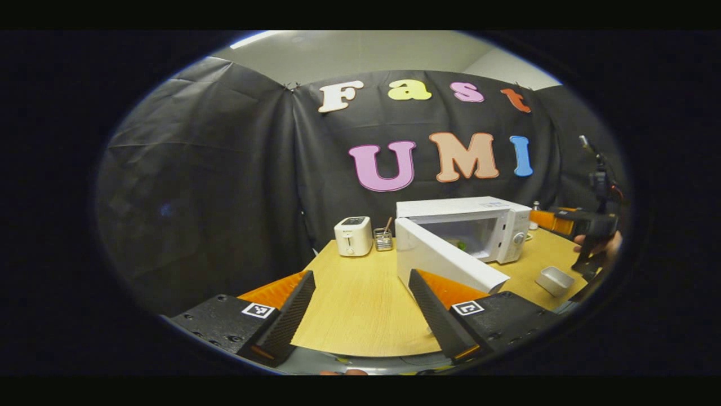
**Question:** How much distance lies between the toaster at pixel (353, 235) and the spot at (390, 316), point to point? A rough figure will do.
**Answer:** around 0.38 metres

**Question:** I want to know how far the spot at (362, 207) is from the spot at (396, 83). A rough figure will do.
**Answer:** around 0.78 metres

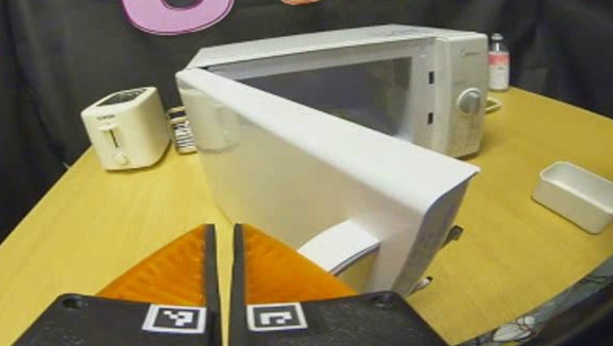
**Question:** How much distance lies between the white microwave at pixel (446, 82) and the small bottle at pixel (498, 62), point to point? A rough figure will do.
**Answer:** around 0.48 metres

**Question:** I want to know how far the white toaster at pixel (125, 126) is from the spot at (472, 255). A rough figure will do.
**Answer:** around 0.57 metres

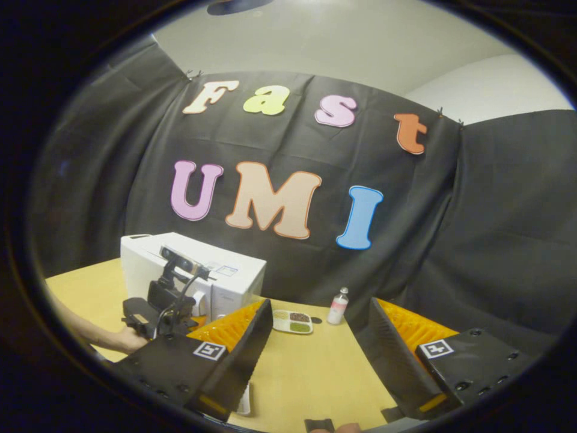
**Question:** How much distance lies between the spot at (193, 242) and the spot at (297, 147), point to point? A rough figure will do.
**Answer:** around 0.63 metres

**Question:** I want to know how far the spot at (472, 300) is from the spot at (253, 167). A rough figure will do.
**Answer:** around 1.11 metres

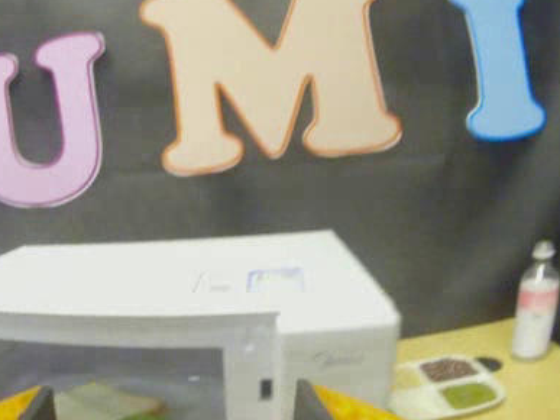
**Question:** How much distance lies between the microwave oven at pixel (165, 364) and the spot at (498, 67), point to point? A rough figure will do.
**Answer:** around 0.72 metres

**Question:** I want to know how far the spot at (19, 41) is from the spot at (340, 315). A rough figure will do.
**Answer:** around 0.70 metres

